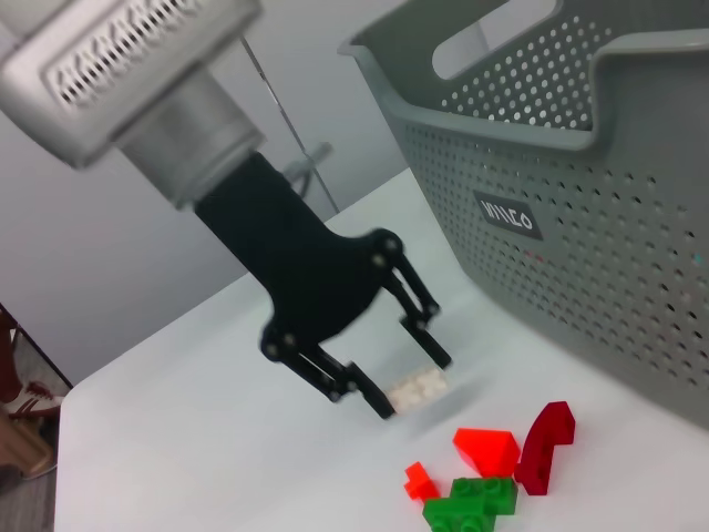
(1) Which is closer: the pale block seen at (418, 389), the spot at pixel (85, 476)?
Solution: The pale block seen at (418, 389) is closer to the camera.
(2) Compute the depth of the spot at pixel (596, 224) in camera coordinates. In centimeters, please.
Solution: Around 28.1 centimeters.
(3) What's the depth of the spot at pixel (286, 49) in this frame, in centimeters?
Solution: About 76.0 centimeters.
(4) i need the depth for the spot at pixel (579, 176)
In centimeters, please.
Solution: I'd say 27.1 centimeters.
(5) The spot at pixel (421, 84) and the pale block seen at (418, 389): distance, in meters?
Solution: roughly 0.221 meters
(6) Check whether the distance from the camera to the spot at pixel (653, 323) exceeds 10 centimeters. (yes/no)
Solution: yes
